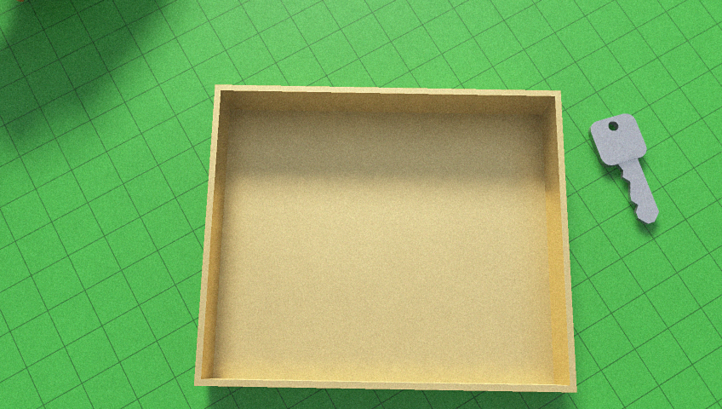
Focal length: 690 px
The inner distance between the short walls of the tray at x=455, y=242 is 12.2 centimeters.
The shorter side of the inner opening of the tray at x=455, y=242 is 10.2 centimeters.
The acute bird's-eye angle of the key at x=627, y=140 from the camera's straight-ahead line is 17°.
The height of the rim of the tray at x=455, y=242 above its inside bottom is 1.9 centimeters.
